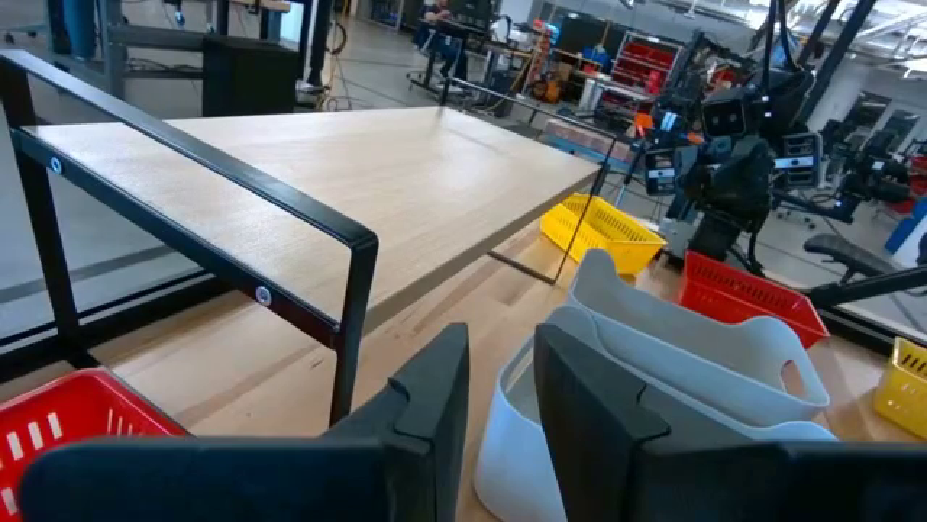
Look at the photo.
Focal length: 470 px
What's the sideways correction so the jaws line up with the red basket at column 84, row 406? 18.8 cm left, approximately.
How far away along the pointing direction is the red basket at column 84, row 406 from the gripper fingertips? The red basket at column 84, row 406: 8.3 cm.
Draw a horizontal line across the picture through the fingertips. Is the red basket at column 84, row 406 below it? Yes.
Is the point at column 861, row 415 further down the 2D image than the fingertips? Yes.
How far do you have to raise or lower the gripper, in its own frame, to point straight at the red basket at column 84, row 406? Move the gripper 8.0 cm down.
